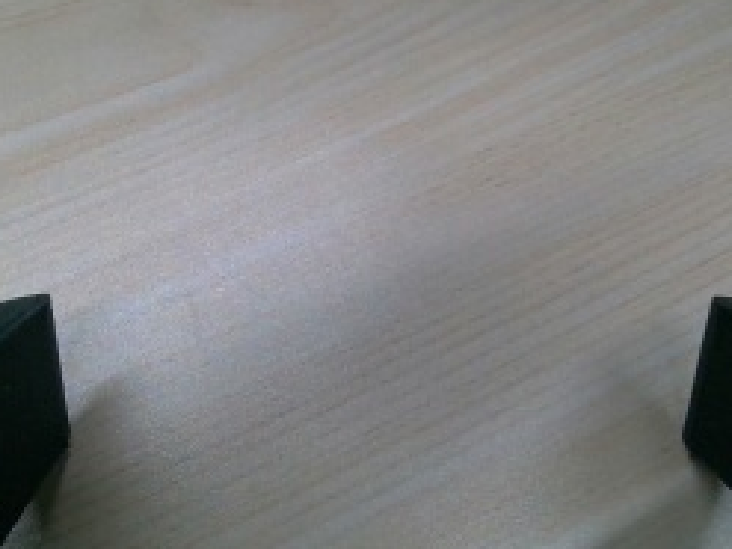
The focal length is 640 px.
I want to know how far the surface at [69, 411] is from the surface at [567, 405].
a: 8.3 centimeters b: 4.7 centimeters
a
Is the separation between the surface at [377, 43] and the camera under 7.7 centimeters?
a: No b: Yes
a
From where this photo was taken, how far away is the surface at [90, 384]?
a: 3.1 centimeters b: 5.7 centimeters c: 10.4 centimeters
c
